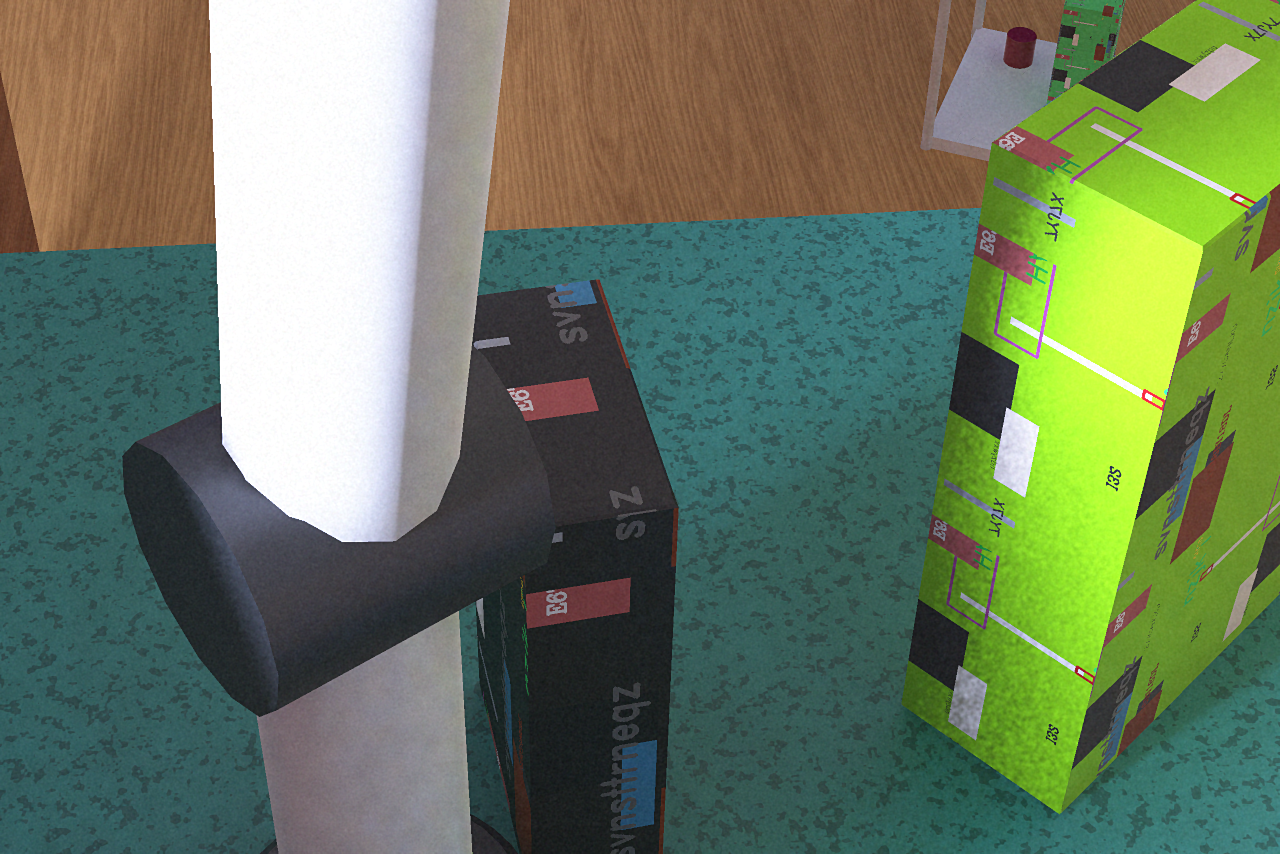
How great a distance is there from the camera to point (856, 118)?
253.0cm

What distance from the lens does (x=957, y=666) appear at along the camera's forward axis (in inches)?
25.89

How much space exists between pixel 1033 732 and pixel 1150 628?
0.157ft

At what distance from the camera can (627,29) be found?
2657 mm

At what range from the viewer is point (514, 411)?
18.36 inches

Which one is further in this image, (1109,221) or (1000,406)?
(1000,406)

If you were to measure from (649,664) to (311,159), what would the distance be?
23.6 centimetres

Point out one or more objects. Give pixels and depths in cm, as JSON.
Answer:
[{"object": "box", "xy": [593, 592], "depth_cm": 54.0}]

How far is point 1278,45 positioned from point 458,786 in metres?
0.288

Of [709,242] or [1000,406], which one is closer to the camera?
[1000,406]

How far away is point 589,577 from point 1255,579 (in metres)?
0.263

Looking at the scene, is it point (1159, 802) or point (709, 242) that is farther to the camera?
point (709, 242)

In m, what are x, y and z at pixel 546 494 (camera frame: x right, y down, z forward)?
(-0.020, 0.015, 0.472)

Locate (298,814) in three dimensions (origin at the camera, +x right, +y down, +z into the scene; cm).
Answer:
(-8.3, 9.4, 52.2)

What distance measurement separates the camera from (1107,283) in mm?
535

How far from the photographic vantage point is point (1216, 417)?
1.900 feet

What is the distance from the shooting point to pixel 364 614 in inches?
17.83

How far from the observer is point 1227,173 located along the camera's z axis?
53.0 centimetres
